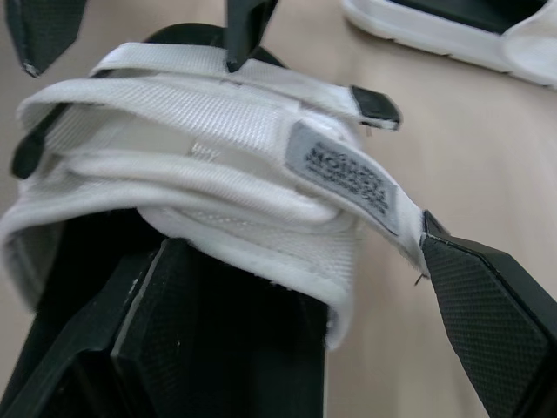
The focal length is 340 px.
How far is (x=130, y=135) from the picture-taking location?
8.3 centimetres

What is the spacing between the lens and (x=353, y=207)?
0.087 metres

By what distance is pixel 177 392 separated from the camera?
0.069 meters

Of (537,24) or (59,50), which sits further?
(537,24)

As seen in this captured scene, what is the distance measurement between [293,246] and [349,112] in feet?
0.156

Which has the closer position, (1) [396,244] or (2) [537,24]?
(1) [396,244]

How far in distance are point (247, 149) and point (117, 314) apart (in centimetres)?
4.4

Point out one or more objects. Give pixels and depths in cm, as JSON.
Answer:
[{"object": "straps", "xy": [227, 130], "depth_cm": 8.1}]

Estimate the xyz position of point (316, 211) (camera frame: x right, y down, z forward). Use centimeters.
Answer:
(0.9, 0.0, 8.4)

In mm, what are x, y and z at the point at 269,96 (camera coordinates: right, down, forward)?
(-3, -33, 97)

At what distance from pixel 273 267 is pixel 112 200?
0.137 ft

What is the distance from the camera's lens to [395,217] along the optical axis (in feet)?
0.311

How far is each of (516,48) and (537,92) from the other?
39 millimetres

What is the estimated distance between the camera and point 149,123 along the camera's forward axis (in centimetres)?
8.2

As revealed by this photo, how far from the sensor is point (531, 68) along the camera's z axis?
0.242 metres

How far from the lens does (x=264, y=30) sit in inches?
3.73

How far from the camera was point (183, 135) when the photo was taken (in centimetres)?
8.2

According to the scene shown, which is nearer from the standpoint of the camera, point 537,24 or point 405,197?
point 405,197
